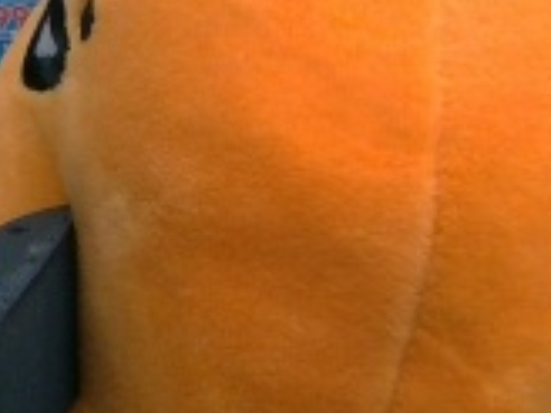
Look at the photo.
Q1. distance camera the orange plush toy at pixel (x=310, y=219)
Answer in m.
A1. 0.067 metres

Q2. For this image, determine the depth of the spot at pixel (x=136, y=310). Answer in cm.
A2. 7.6 centimetres

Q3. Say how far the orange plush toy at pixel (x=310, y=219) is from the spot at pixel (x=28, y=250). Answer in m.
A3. 0.032 metres

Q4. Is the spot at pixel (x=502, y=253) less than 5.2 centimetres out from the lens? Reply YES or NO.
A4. NO

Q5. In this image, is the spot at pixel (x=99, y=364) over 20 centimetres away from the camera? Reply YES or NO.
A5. NO

